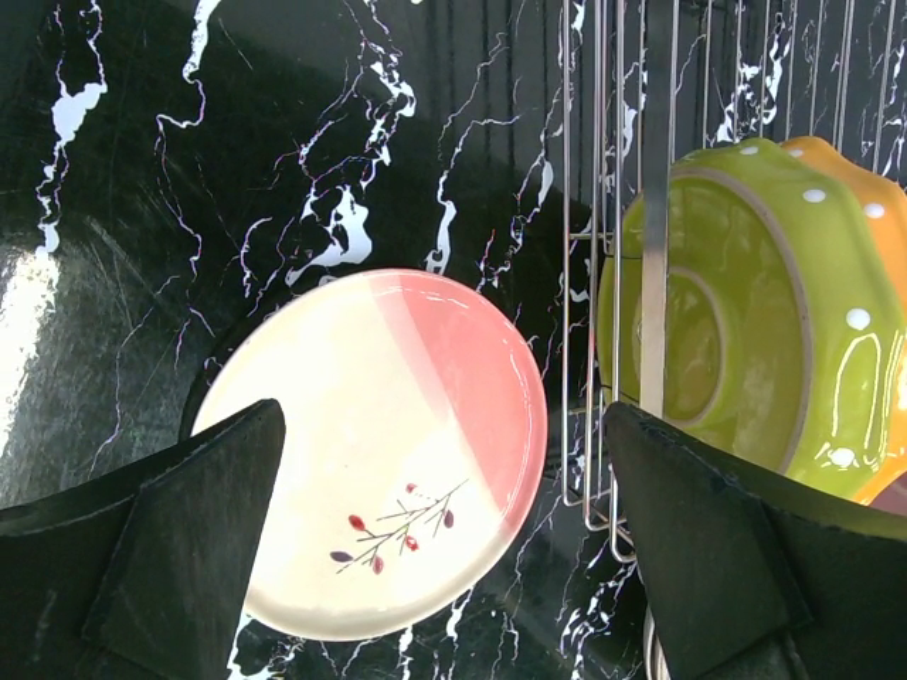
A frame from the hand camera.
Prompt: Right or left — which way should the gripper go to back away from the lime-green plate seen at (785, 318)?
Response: Left.

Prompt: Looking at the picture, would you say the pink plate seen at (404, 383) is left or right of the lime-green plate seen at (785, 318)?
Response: Left.

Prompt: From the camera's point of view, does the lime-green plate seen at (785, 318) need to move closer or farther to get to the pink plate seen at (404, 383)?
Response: Farther.

